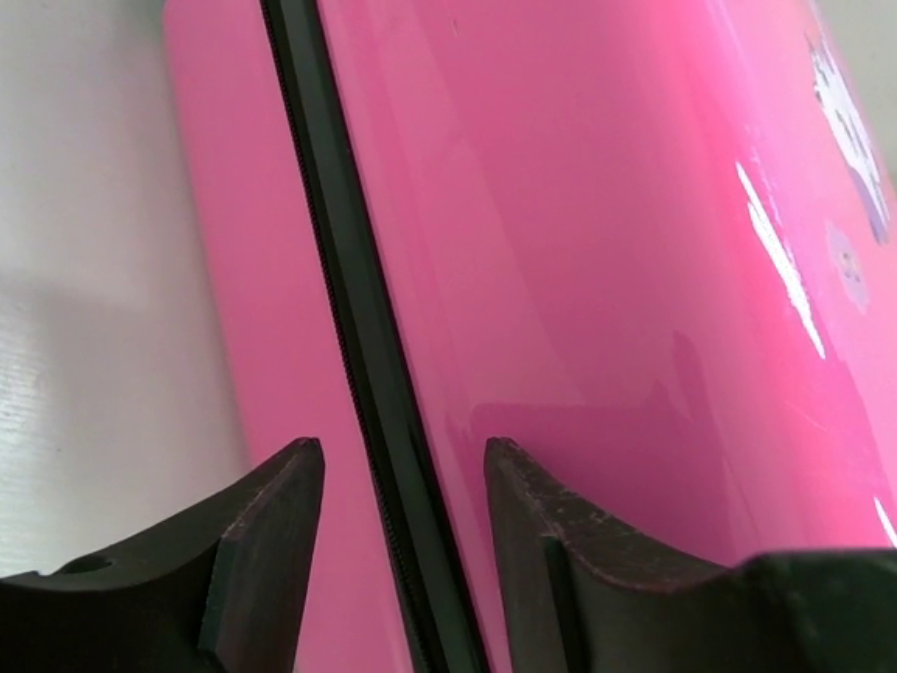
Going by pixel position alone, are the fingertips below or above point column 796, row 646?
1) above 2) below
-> 1) above
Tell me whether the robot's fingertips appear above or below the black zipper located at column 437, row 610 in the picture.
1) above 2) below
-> 1) above
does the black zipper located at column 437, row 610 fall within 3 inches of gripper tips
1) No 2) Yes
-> 2) Yes
